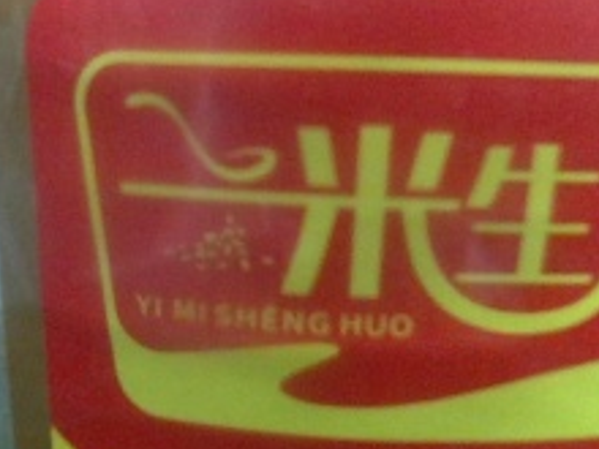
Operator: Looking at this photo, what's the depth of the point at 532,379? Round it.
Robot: 3 centimeters
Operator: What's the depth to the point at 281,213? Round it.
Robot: 3 centimeters
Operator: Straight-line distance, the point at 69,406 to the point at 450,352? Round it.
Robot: 2 centimeters
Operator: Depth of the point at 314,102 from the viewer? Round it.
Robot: 3 centimeters
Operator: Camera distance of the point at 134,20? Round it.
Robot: 3 centimeters
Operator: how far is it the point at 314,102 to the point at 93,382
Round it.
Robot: 2 centimeters
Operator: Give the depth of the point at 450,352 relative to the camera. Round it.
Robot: 3 centimeters
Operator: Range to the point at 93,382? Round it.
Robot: 3 centimeters
